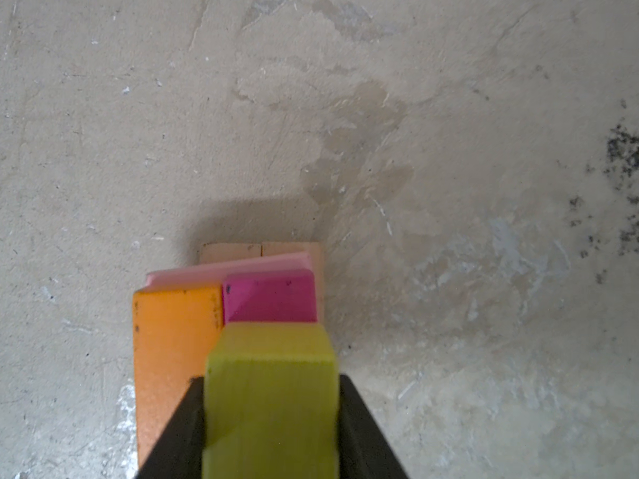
In the wrist image, what vertical offset does the magenta brick located at <270, 296> have from the end effector's pointing axis in millimetres? No need to be exact.

10 millimetres up

What's the lateral misalignment of the magenta brick located at <270, 296> relative to the jaws in millimetres? No need to be exact.

2 millimetres right

How far does the TCP still need to travel forward to reach the level of the magenta brick located at <270, 296> in millimetres? No need to be exact.

25 millimetres

I want to know the distance between the gripper fingertips and the yellow cube located at <270, 457>. Use millimetres. No need to be exact.

16 millimetres

